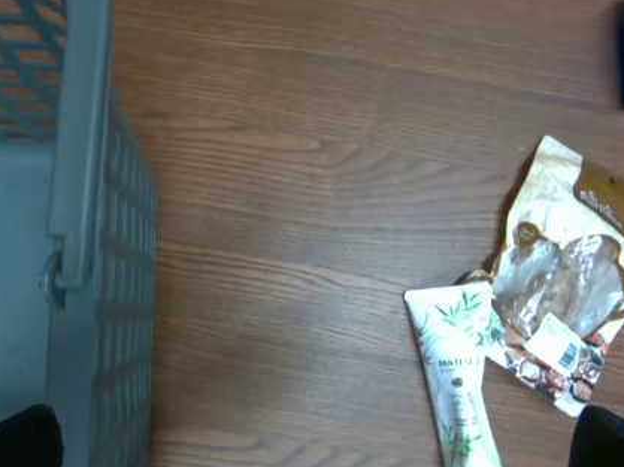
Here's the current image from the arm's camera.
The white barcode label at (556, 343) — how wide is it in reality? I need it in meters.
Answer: 0.046
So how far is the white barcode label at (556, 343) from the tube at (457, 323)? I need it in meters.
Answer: 0.092
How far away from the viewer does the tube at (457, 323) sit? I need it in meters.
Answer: 0.430
